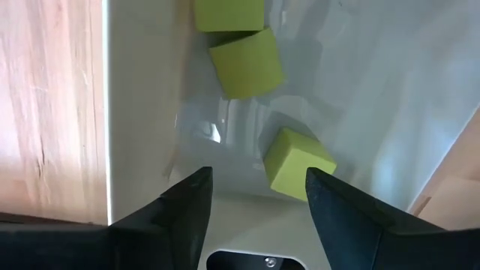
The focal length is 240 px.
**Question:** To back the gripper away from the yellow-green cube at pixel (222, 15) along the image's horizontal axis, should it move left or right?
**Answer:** Right

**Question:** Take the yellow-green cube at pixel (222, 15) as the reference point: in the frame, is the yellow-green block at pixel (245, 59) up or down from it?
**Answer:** Down

